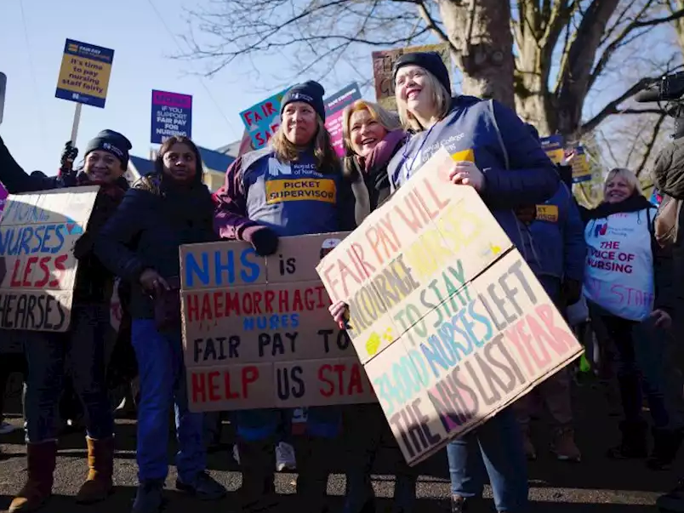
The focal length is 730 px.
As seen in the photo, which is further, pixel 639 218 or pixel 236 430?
pixel 639 218

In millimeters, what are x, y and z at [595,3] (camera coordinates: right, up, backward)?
(4044, 4038, -11320)

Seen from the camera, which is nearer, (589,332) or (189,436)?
(189,436)

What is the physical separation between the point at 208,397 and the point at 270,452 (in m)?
0.42

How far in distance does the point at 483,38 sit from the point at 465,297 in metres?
6.26

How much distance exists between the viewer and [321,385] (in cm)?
336

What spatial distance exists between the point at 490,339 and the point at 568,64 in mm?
10258

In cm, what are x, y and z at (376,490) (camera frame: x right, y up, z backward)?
(19, -124, -395)

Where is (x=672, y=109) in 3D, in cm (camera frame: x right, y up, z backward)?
(165, 73, -353)

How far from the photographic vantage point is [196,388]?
11.6 feet

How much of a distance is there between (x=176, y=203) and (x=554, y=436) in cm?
265

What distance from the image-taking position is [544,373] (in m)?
2.33

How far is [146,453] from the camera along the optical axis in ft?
11.9

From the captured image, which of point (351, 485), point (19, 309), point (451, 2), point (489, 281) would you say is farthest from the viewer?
point (451, 2)

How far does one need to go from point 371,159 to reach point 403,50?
3304mm

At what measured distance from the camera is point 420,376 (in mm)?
2692

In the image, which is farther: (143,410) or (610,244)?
(610,244)

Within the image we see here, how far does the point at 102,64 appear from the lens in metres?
10.1

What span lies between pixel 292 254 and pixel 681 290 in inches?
68.5

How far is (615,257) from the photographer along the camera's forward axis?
4.66m

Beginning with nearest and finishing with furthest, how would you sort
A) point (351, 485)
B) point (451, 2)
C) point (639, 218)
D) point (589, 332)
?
point (351, 485) → point (639, 218) → point (589, 332) → point (451, 2)

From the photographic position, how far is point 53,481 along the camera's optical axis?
13.3ft

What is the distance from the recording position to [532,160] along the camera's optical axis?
280 cm
